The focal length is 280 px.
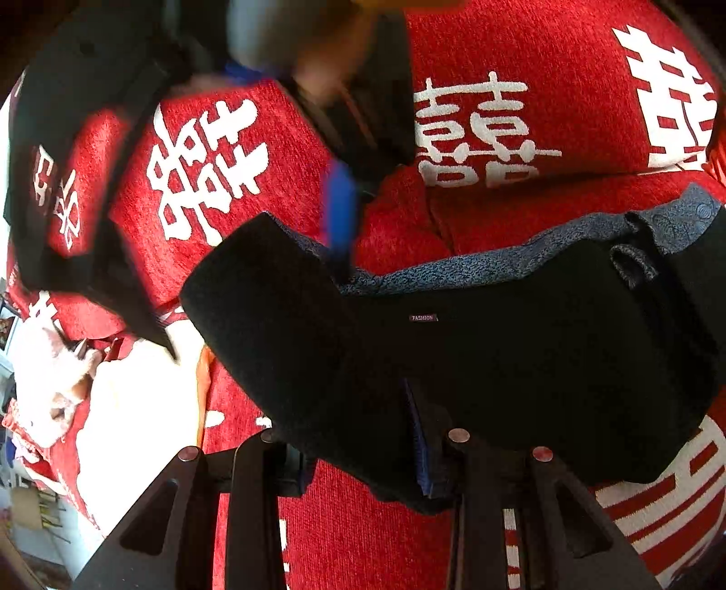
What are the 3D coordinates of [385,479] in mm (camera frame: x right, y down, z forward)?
(7, 55, 78)

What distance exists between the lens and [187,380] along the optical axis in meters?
0.267

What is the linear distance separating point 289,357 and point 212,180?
0.973ft

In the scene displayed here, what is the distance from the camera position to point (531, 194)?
9.75 inches

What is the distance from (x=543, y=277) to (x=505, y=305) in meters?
0.044

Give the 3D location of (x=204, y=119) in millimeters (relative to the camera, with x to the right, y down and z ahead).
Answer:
(-174, -206, 213)

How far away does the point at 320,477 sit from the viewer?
0.173 meters

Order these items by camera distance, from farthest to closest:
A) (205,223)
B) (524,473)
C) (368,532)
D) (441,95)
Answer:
(205,223)
(441,95)
(368,532)
(524,473)

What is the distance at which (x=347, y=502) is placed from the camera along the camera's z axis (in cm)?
15.8

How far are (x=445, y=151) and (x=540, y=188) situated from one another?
11.4 cm

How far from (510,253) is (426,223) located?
0.374 ft

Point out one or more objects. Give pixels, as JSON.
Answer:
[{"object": "black pants", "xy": [521, 363]}]

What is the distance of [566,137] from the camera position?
0.202 metres

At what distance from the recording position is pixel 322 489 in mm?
168

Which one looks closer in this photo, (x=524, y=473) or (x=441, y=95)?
(x=524, y=473)

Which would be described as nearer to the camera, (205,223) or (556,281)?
(556,281)

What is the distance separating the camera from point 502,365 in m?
0.164

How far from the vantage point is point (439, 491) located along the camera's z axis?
2.43 inches
